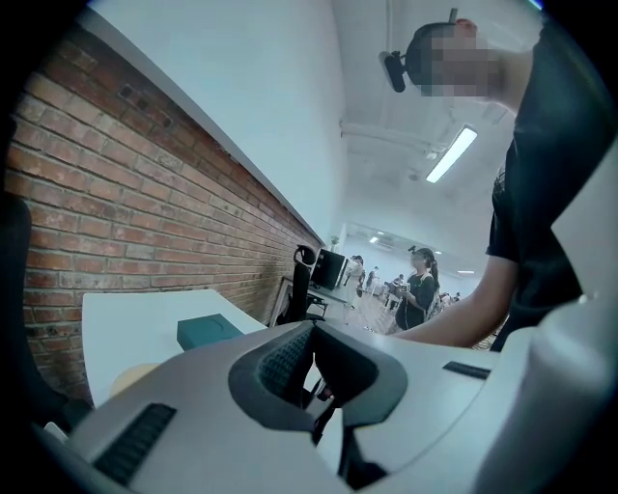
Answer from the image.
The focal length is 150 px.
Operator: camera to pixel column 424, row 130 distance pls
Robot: 143 cm
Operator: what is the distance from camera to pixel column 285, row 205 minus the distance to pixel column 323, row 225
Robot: -114 cm
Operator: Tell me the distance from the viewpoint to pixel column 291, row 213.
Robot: 149 cm
